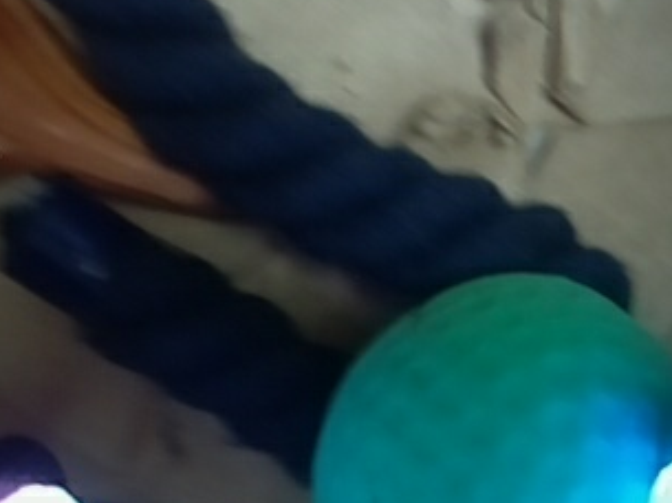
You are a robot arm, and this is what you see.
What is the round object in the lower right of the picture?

A green ball

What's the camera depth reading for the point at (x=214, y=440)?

around 10.2 centimetres

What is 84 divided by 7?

84 divided by 7 is 12.

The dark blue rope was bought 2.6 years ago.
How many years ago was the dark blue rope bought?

The dark blue rope was bought 2.6 years ago.

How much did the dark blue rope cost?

Can't tell from the photo

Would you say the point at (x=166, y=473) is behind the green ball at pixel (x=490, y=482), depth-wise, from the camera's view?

yes

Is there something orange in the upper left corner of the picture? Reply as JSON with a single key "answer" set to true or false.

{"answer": true}

